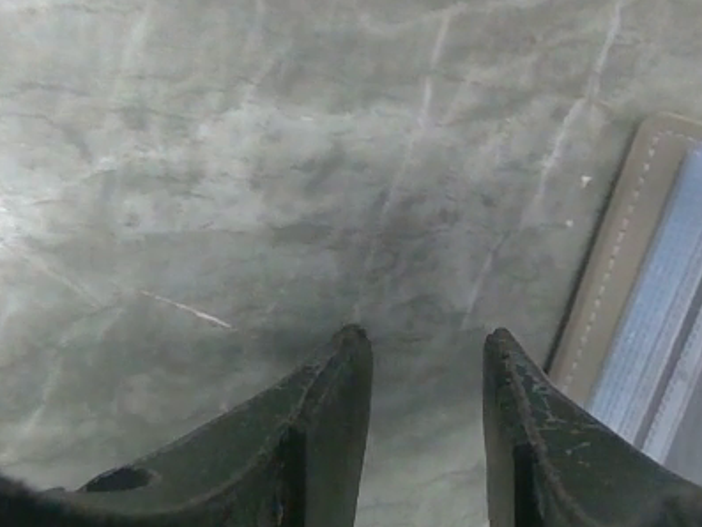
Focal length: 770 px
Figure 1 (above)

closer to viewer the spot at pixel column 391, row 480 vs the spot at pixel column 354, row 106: spot at pixel column 354, row 106
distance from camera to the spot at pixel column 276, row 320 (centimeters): 15
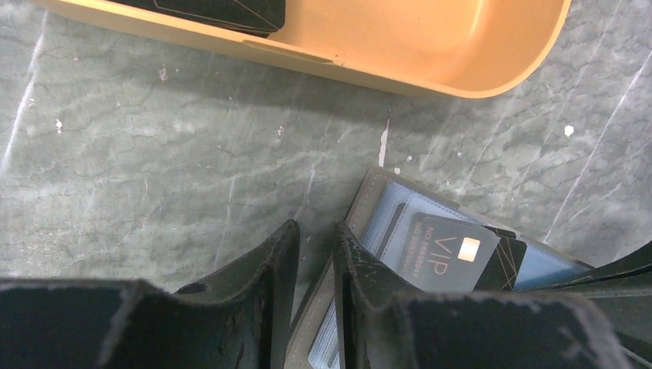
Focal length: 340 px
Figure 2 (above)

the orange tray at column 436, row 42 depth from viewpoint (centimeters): 15
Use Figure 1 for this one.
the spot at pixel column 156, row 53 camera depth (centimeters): 13
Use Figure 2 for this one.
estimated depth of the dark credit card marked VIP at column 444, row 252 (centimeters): 16
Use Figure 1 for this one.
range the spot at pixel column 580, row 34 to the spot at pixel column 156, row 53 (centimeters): 8
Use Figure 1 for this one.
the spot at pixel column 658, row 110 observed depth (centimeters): 15
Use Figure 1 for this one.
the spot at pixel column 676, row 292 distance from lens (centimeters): 15
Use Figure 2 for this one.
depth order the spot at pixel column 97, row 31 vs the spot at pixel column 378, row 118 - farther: spot at pixel column 378, row 118
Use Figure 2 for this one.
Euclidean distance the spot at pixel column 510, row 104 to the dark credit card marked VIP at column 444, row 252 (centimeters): 8
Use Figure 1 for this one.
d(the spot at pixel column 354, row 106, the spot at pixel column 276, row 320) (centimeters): 4
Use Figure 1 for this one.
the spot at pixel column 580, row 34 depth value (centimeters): 14
